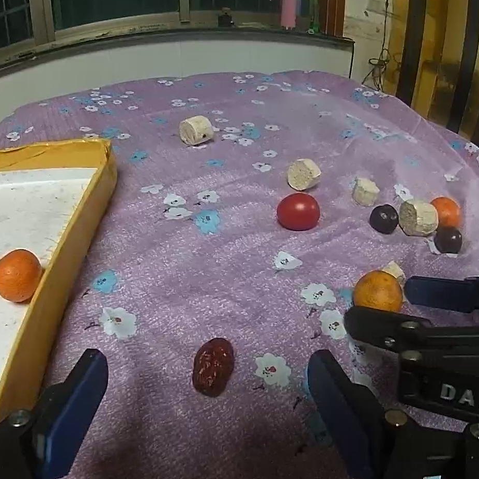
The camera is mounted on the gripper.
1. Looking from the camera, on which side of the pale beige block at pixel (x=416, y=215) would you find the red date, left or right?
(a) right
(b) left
(b) left
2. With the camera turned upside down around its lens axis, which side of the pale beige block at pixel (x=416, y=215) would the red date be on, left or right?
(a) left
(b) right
(b) right
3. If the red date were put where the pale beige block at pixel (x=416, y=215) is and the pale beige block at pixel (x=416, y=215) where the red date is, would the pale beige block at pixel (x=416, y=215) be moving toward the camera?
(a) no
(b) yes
(b) yes
